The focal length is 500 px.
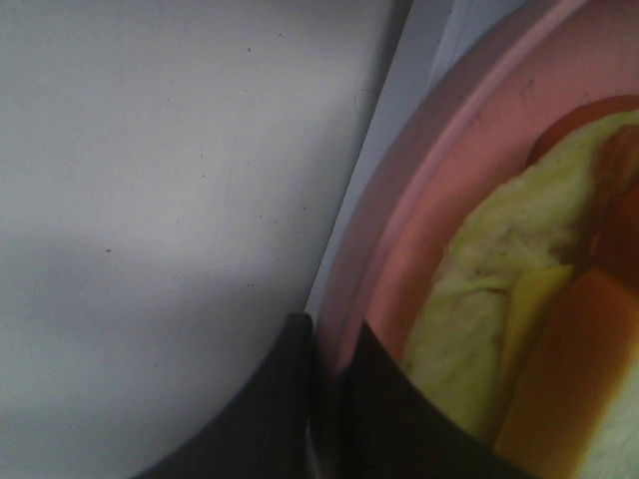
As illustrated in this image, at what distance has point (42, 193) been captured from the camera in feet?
0.585

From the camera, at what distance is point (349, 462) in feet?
0.272

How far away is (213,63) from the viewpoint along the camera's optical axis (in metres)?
0.202

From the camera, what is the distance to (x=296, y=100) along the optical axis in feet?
0.732

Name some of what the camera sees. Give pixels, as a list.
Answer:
- pink plate (399,215)

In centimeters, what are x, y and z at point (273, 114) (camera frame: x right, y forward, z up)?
(-2.0, 21.9, 4.6)

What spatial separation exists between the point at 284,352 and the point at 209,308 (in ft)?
0.423

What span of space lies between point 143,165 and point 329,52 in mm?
98

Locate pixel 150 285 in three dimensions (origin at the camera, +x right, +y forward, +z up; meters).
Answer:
(-0.068, 0.202, -0.027)

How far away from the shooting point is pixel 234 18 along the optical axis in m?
0.204

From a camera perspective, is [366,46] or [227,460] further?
[366,46]

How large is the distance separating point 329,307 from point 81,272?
0.124 meters

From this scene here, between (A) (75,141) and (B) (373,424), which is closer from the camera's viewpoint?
(B) (373,424)

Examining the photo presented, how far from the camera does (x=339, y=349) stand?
0.096 metres

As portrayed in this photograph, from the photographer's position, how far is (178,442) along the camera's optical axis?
0.220 m

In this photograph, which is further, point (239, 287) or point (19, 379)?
point (239, 287)

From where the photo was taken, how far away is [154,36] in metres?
0.190

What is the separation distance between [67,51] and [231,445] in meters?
0.161
